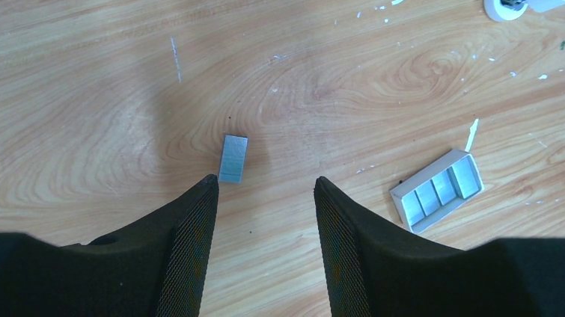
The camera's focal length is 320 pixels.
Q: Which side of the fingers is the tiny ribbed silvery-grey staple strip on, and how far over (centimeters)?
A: 1.7 to the left
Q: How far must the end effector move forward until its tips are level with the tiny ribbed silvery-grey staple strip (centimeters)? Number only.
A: 3.0
